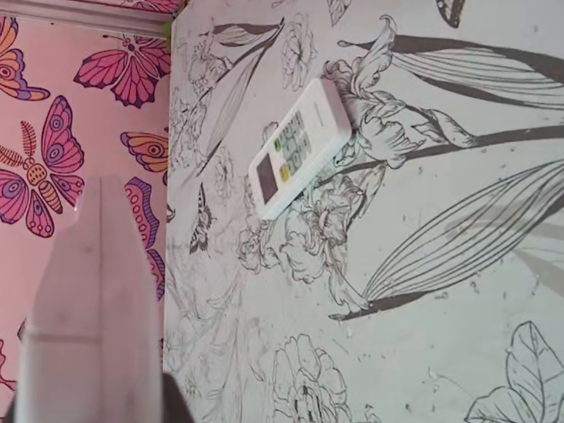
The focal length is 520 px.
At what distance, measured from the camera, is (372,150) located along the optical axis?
40.2cm

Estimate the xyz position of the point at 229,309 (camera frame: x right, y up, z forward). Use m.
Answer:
(-0.061, -0.097, 0.595)

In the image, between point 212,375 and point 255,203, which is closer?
point 255,203

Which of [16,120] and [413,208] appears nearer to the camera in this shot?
[413,208]

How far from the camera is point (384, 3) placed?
1.287 feet

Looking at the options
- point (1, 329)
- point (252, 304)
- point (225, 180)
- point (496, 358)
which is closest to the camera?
point (496, 358)

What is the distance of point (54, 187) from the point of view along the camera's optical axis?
765mm

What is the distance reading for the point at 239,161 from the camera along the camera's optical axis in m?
0.58

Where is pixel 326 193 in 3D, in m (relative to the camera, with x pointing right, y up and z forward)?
(0.030, 0.015, 0.447)

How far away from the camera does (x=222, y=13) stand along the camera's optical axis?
24.69 inches

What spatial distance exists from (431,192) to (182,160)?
1.436ft

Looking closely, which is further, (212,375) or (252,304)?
(212,375)

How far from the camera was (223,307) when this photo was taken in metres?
0.60

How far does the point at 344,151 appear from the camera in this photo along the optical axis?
42.9 centimetres

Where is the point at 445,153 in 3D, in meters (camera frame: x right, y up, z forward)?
(0.088, 0.034, 0.351)

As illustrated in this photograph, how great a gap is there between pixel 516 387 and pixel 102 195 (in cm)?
27.5

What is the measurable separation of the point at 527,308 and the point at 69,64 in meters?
0.70

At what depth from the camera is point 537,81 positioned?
0.996ft

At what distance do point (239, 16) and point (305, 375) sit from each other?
1.150 feet

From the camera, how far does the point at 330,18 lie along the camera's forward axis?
44.6 centimetres

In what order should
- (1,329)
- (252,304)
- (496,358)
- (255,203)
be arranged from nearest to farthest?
(496,358), (255,203), (252,304), (1,329)

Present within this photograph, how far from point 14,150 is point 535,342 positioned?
2.228ft

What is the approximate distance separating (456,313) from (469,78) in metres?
0.12
